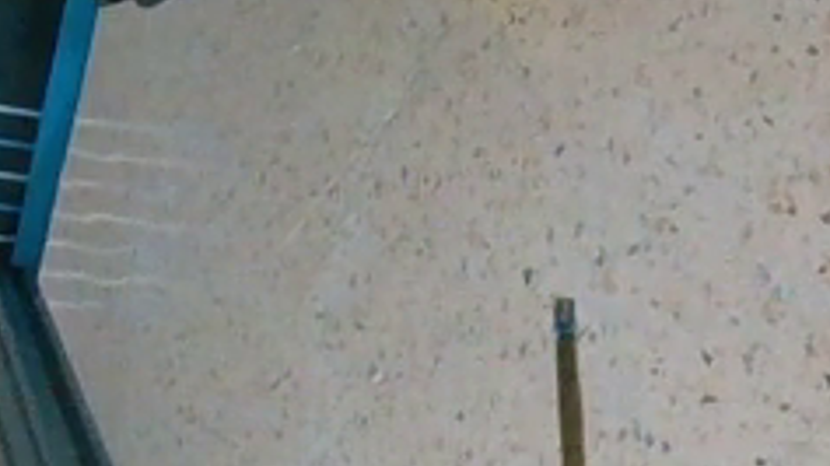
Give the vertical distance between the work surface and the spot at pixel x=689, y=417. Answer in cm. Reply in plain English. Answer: Measured up from the work surface, the spot at pixel x=689, y=417 is at 0 centimetres.
